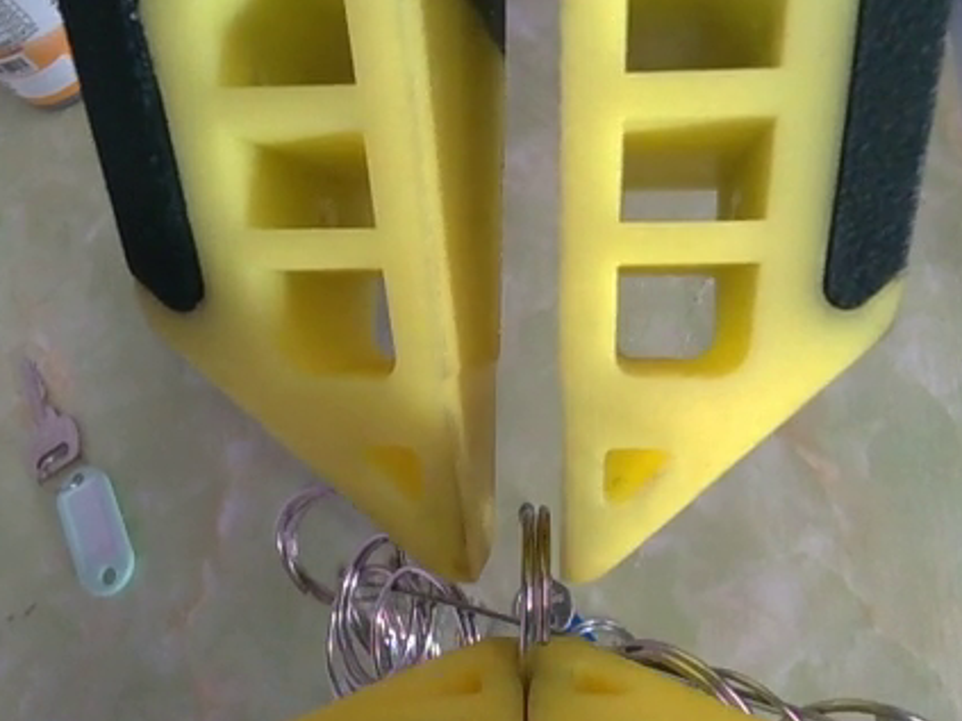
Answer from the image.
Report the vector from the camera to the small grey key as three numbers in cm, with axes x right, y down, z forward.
(-17.6, 3.9, 33.7)

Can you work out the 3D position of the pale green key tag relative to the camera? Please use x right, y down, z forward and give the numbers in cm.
(-15.5, 5.9, 32.4)

